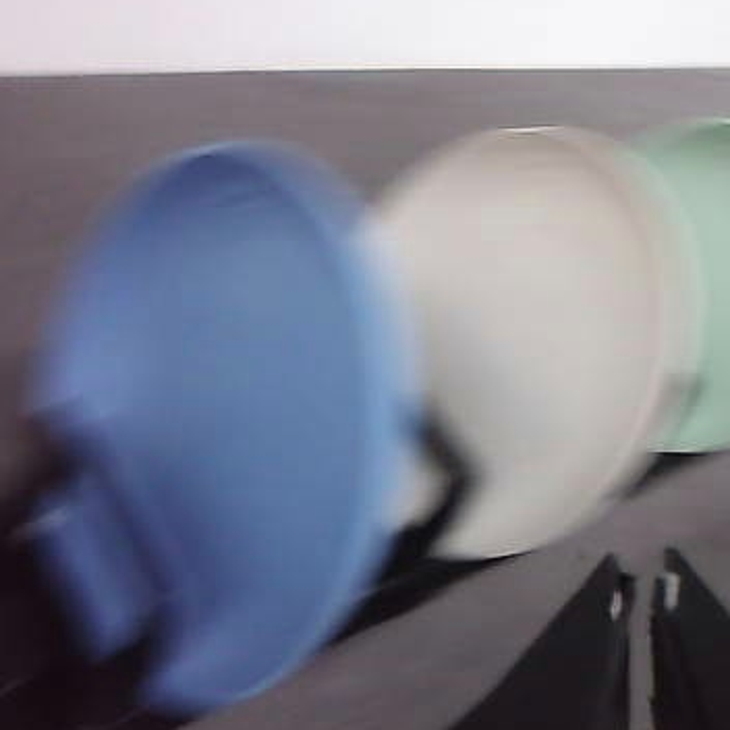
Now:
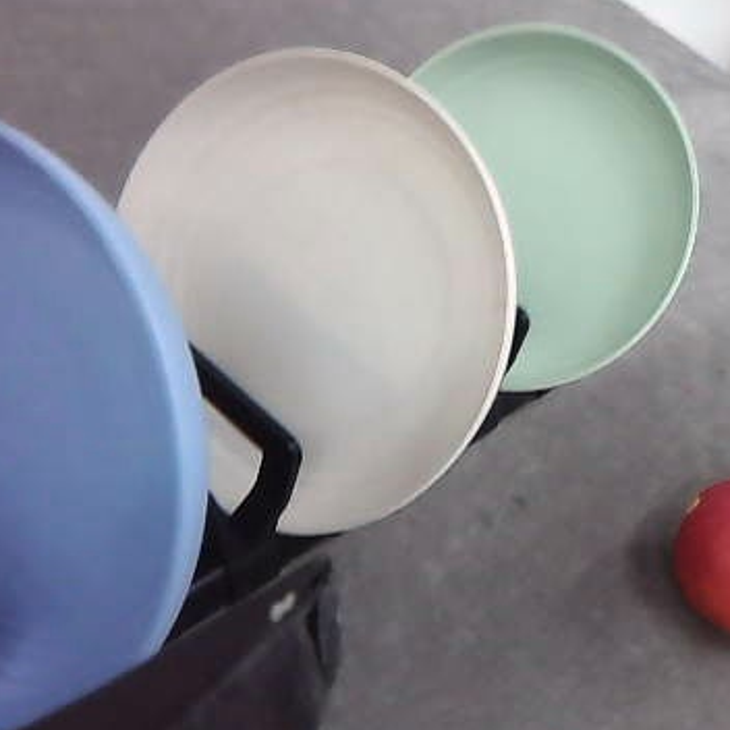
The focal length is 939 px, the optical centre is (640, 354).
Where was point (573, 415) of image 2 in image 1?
[722, 482]
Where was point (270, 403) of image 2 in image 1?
[457, 430]
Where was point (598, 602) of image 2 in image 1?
hidden
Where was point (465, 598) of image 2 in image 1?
hidden
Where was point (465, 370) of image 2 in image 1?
[627, 415]
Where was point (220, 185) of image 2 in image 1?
[441, 240]
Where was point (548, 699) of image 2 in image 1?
out of view
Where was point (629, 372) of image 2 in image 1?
out of view
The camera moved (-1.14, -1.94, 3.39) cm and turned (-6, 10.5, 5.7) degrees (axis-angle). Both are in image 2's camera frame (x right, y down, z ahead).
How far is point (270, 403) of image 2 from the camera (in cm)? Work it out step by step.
Match in image 1: (457, 430)
Lens distortion: small
Without the rotation = (457, 430) rotated by (6, -10.5, -5.7) degrees = (275, 360)
Parallax in y = 360 − 403 = -43 px
Pixels from centre = 360 − 354 = 6 px
Depth = (focal length × move down − pixels from centre × move ahead) ÷ parallax = (939 × (-1.94) − 6 × 3.39) ÷ (-43) = (-1821.66 − 20.34) ÷ (-43) = -1842 ÷ (-43) = 42.8 cm
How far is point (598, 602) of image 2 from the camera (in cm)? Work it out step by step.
Match in image 1: hidden, so can't triangulate
Estimated depth ≈ 46.6 cm
